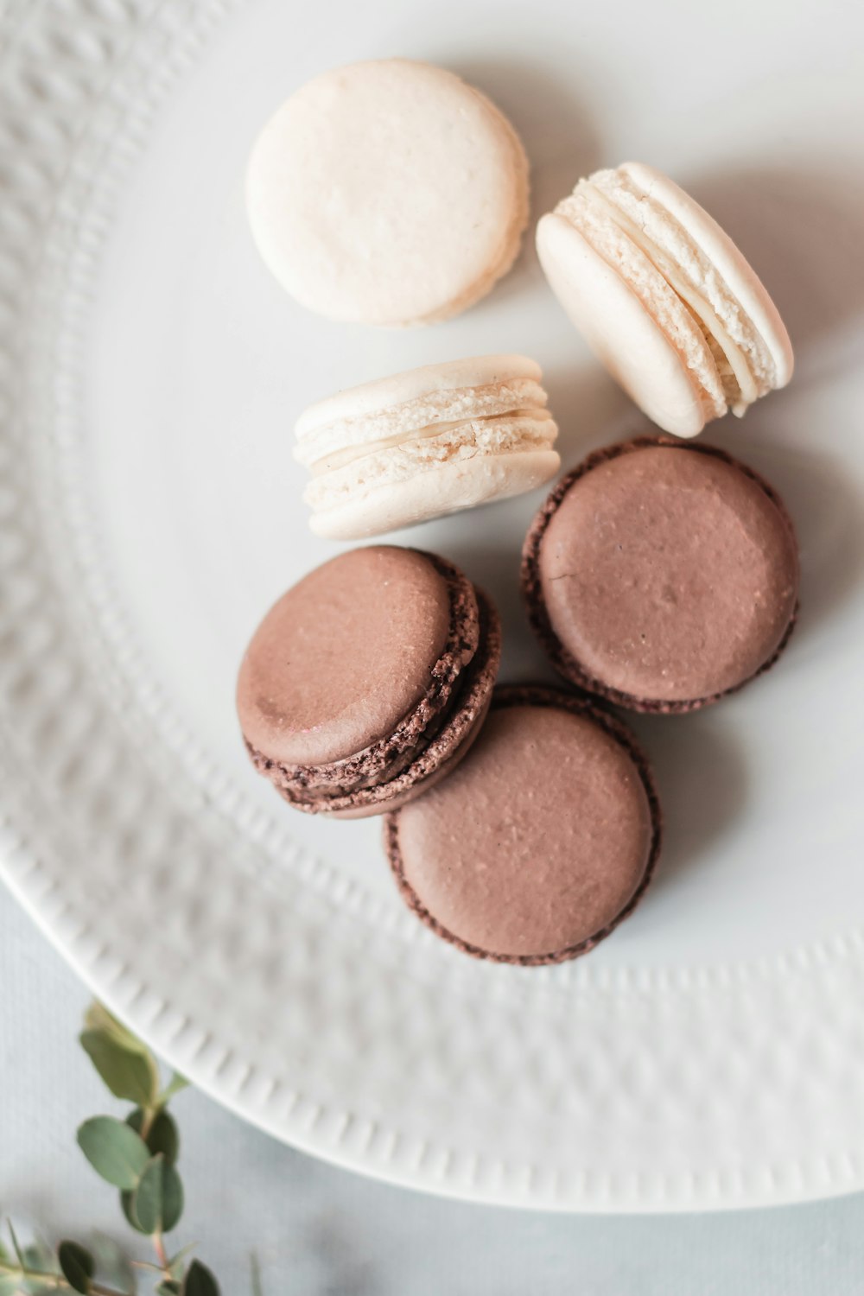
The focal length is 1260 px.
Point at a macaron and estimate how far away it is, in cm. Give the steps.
Pixel: (389, 193)
Edges: (246, 193), (526, 196)
Apparent size = sqrt((526 - 246)^2 + (196 - 193)^2) = 280 px
Real size: about 4.6 cm
Distance from the camera = focal length * real size / apparent size = 1260 * 4.6 / 280 = 20.7 cm
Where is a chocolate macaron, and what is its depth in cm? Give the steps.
Pixel: (662, 574)
Edges: (522, 564), (797, 585)
Apparent size = sqrt((797 - 522)^2 + (585 - 564)^2) = 276 px
Real size: about 4.4 cm
Distance from the camera = focal length * real size / apparent size = 1260 * 4.4 / 276 = 20.1 cm
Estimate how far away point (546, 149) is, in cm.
21.4
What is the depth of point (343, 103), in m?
0.206
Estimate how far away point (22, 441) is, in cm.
22.6
